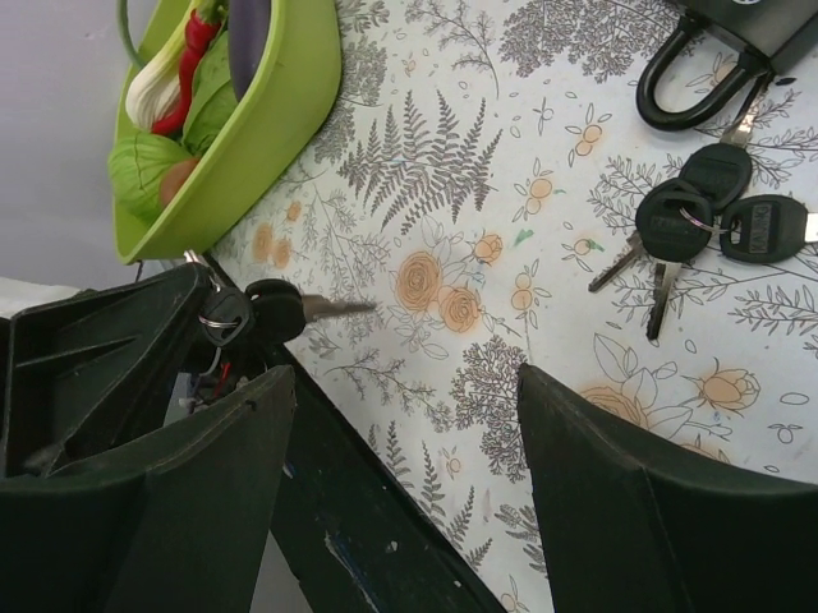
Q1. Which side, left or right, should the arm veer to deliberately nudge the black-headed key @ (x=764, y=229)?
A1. Right.

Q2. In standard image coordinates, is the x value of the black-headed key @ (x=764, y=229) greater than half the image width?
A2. Yes.

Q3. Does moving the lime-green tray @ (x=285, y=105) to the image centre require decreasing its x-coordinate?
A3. No.

